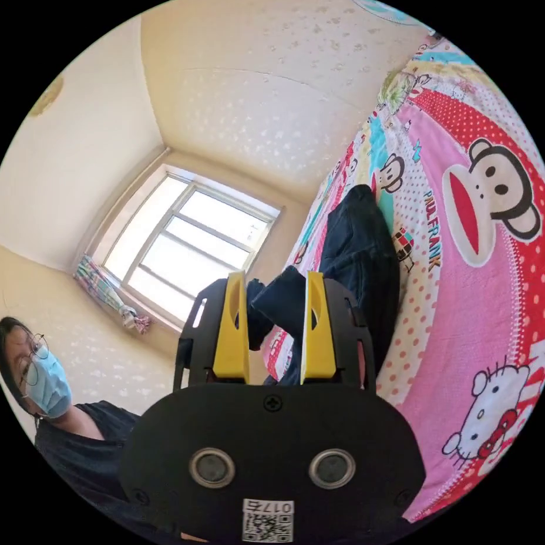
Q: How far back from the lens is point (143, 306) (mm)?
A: Somewhere near 1564 millimetres.
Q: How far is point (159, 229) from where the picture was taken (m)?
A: I'd estimate 1.949 metres.
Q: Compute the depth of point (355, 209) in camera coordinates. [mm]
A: It's roughly 402 millimetres from the lens.
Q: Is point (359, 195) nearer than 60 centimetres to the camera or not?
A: Yep.
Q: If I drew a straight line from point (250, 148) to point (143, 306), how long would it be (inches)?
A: Around 90.3 inches, point to point.
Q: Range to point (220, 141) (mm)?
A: Maybe 1670 millimetres.
